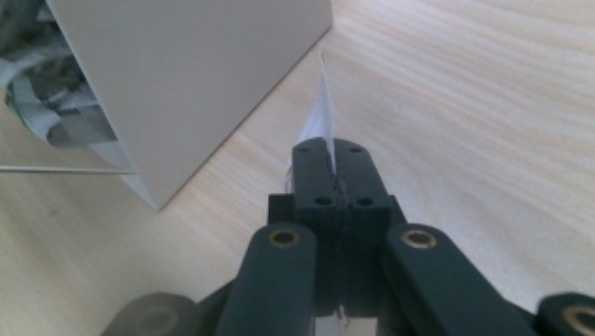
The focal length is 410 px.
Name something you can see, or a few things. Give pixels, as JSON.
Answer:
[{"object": "thin sachet", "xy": [323, 111]}]

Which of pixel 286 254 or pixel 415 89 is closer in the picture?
pixel 286 254

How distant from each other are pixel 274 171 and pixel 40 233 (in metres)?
0.11

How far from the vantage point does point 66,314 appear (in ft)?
0.54

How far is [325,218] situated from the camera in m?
0.08

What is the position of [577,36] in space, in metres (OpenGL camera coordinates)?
(0.123, 0.058, -0.177)

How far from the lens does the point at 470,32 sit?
0.620 feet

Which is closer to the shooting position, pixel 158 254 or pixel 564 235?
pixel 564 235

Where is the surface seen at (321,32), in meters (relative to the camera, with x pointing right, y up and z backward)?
(0.012, 0.068, -0.202)

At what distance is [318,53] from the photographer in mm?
201

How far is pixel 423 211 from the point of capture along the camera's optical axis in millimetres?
156

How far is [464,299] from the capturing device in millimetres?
57

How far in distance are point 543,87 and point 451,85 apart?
3.6 cm

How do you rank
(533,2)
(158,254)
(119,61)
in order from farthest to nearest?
(533,2) > (158,254) > (119,61)

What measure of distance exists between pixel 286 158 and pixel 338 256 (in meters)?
0.10

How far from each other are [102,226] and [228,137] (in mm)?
67

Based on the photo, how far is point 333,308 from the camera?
84 mm

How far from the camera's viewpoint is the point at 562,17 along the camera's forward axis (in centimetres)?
18.3
